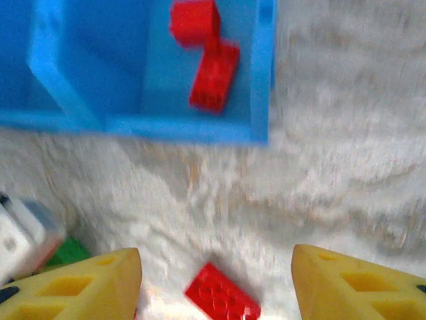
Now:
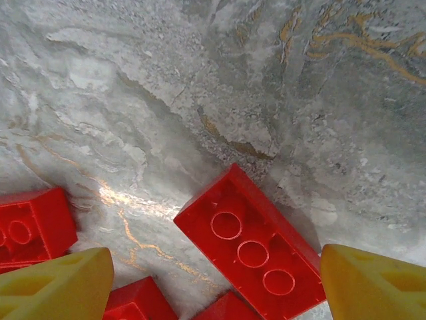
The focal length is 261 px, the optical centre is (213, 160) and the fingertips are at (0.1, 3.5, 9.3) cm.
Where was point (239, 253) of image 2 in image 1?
[214, 305]
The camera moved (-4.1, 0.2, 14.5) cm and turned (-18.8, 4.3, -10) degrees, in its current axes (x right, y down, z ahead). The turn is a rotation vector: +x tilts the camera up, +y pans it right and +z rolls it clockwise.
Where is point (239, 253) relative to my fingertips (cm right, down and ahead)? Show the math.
Match in image 1: (214, 305)
Lens distortion: small
With the camera's turn undone = (214, 305) rotated by (18.8, -4.3, 10) degrees = (180, 205)
Parallax in x = 180 - 239 = -59 px
Pixels from centre = 180 - 213 = -33 px
Depth = (focal length * move right - pixels from centre * move ahead) / parallax = (261 * (-4.1) - (-33) * 14.5) / (-59) = (-1070.1 - (-478.5)) / (-59) = -591.6 / (-59) = 10.0 cm
Right of the camera = (x - centre x) * depth / focal length = (239 - 213) * 10.0 / 261 = 1.0 cm
Down from the camera = (y - centre y) * depth / focal length = (253 - 160) * 10.0 / 261 = 3.6 cm
From the fingertips = (right, down, depth) - fingertips = (1.0, 3.6, 10.0) - (0.1, 3.5, 9.3) = (0.9, 0.1, 0.7) cm
Would closing now pinch that exact spot? maybe
